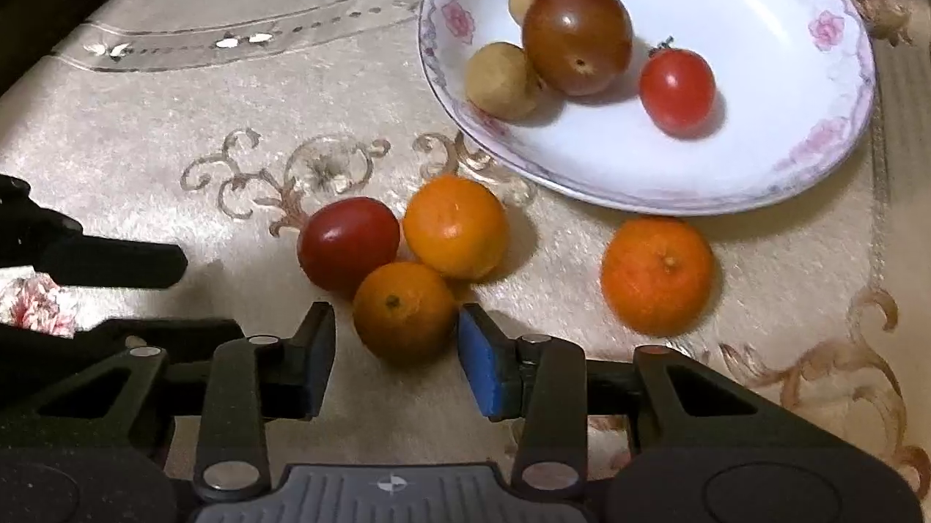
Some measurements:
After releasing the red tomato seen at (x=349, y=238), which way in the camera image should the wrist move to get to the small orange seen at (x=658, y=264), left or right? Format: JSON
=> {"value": "right"}
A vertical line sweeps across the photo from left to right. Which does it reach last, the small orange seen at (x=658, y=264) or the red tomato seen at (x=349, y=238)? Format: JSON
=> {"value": "the small orange"}
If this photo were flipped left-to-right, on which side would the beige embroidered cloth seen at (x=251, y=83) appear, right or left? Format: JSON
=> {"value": "right"}
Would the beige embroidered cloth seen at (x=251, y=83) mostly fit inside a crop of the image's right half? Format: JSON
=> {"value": "no"}
